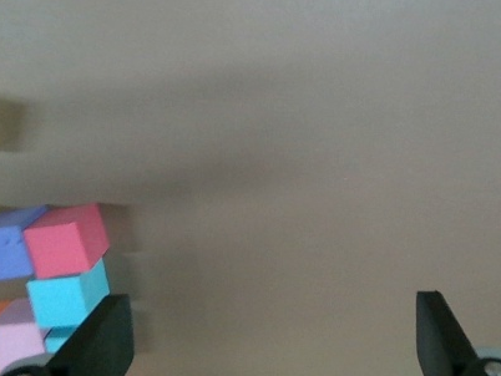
Give me the fingertip distance to the red block at <67, 242>.
A: 741 millimeters B: 431 millimeters
=> B
